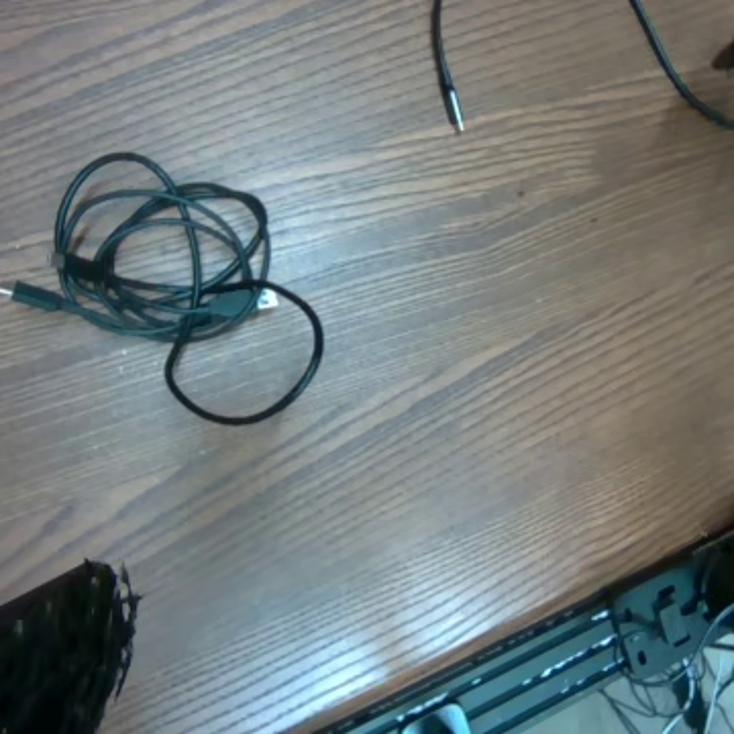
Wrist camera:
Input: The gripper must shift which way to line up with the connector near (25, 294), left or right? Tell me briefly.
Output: Should be left.
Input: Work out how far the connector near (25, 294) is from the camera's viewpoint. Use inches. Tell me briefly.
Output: 15.6 inches, roughly.
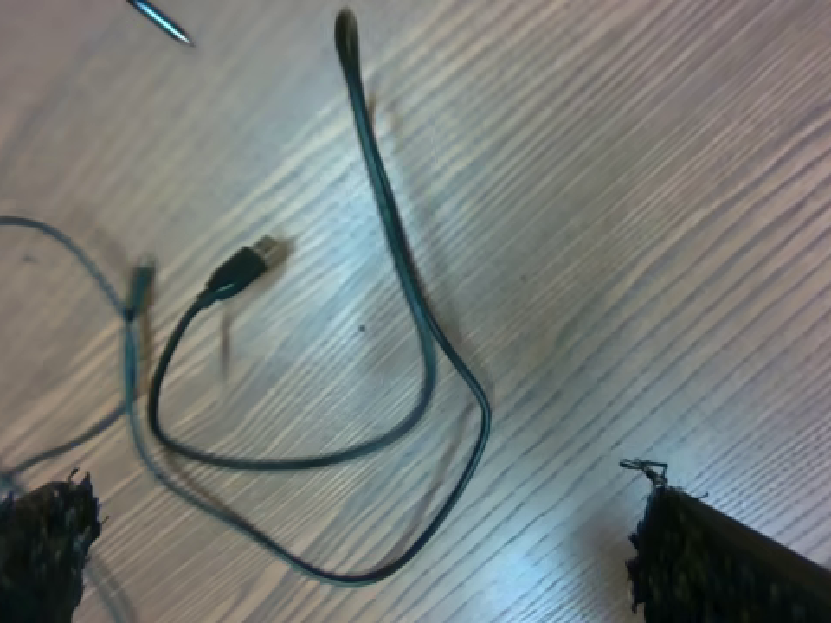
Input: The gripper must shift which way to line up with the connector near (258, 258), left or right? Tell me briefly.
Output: Should be left.
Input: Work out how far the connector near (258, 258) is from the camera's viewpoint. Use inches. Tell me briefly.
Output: 11.9 inches, roughly.
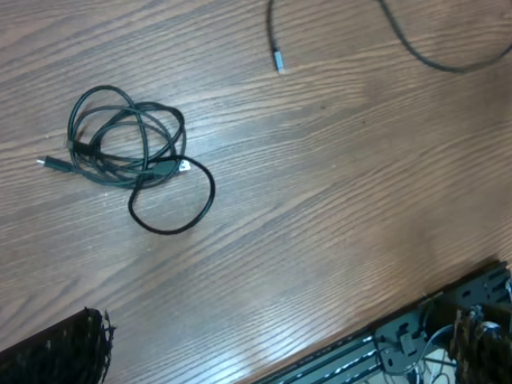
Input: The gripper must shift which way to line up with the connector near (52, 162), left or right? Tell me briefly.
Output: Should be left.
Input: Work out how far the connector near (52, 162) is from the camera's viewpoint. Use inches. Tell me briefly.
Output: 15.6 inches, roughly.
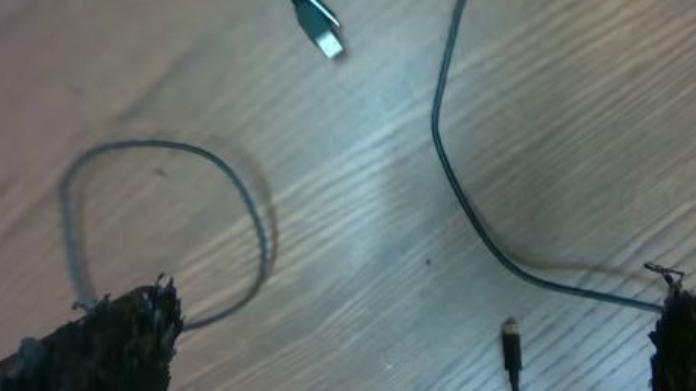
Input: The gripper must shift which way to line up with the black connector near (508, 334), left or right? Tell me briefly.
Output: Should be right.
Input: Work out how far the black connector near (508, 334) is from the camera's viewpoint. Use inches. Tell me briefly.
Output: 13.1 inches, roughly.
